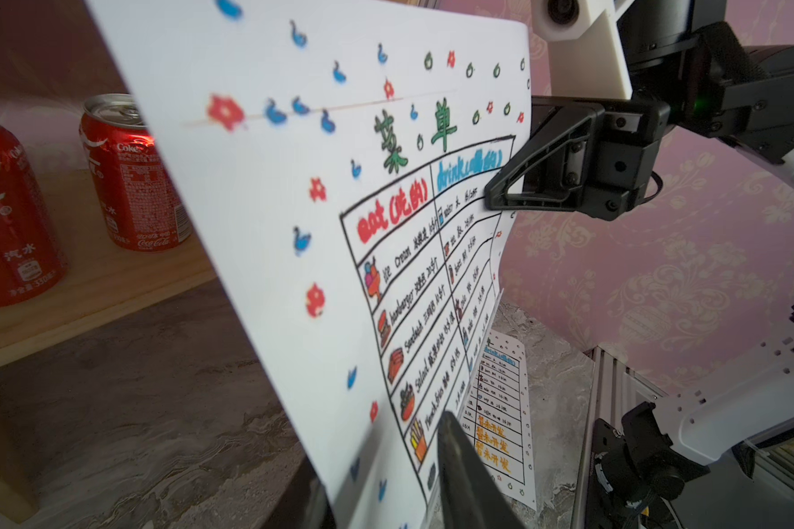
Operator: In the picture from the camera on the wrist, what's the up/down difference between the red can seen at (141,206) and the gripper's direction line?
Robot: 0.010 meters up
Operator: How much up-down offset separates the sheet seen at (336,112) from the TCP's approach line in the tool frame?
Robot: 0.084 meters up
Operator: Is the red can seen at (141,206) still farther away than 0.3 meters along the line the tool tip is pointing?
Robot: no
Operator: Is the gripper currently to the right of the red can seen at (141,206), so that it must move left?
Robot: yes
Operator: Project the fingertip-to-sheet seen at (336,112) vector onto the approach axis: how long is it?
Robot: around 0.014 meters
